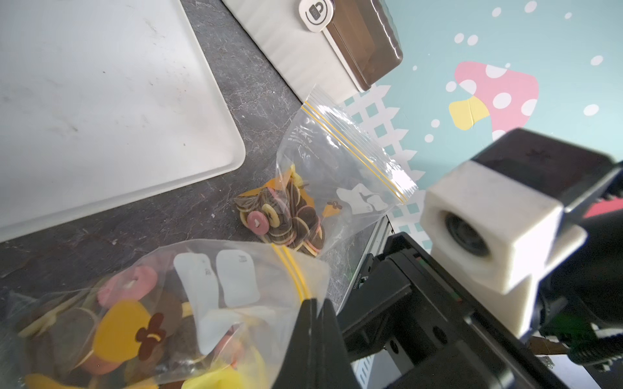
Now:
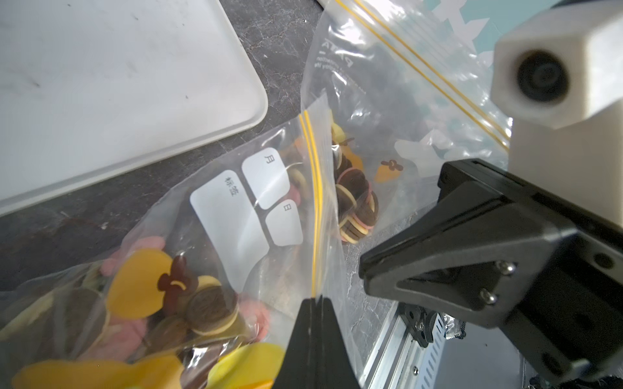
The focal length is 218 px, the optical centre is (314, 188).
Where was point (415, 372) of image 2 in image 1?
hidden
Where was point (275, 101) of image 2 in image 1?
[249, 151]
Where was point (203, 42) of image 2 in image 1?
[198, 104]
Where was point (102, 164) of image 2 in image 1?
[118, 193]
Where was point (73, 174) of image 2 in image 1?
[95, 199]
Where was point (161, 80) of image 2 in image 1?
[166, 131]
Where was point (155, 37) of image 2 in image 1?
[164, 99]
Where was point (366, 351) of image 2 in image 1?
hidden
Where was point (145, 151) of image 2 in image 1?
[150, 184]
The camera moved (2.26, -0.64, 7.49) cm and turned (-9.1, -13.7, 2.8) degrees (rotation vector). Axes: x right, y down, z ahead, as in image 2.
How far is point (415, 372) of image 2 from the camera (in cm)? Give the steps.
Same point in image 1: hidden, so can't triangulate
Depth ~ 28.7 cm
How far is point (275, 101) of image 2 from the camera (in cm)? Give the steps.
Same point in image 1: (249, 151)
Lens distortion: small
With the camera's turn undone = (249, 151) rotated by (9.1, 13.7, -2.8) degrees = (299, 118)
Shift in x = 299 - 275 = 24 px
Pixels from centre = 299 - 314 = -15 px
Depth = (focal length * move right - pixels from centre * move ahead) / shift = (218 * 2.26 - (-15) * 7.49) / 24 = (492.68 - (-112.35)) / 24 = 605.03 / 24 = 25.2 cm
